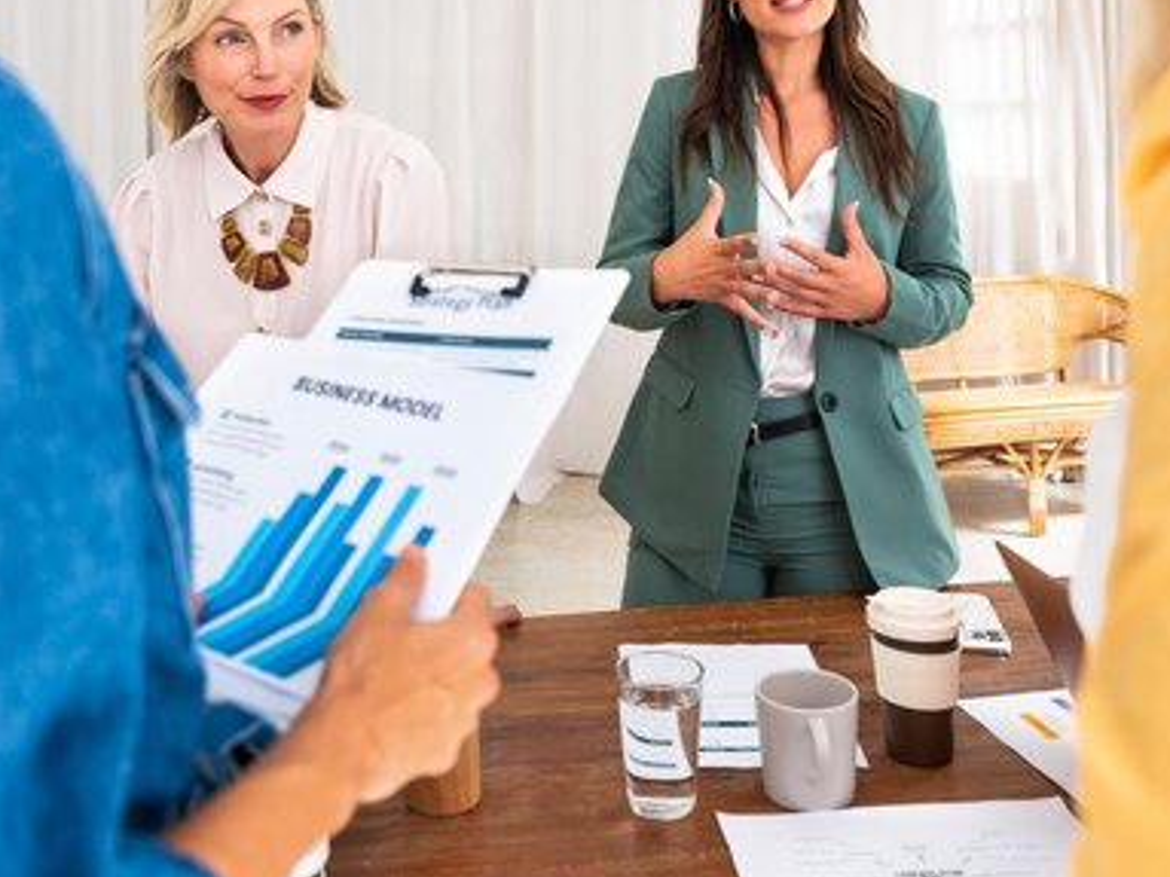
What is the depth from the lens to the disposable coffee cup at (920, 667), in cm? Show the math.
Edge pixels: (914, 587), (914, 767)
Actual size parallel to the image plane ≈ 17.6 cm
Apparent size = 767 - 587 = 180 px
Focal length ≈ 1350 px
Distance = focal length * actual size / apparent size = 1350 * 17.6 / 180 = 132.0 cm
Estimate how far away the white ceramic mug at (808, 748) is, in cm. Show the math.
Edge pixels: (807, 668), (807, 812)
Actual size parallel to the image plane ≈ 12.9 cm
Apparent size = 812 - 668 = 144 px
Distance = focal length * actual size / apparent size = 1350 * 12.9 / 144 = 120.9 cm
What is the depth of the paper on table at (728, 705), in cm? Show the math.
Edge pixels: (619, 654), (813, 654)
Actual size parallel to the image plane ≈ 20.8 cm
Apparent size = 813 - 619 = 194 px
Distance = focal length * actual size / apparent size = 1350 * 20.8 / 194 = 144.7 cm
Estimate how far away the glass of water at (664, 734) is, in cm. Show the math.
Edge pixels: (659, 647), (659, 821)
Actual size parallel to the image plane ≈ 16.1 cm
Apparent size = 821 - 647 = 174 px
Distance = focal length * actual size / apparent size = 1350 * 16.1 / 174 = 124.9 cm
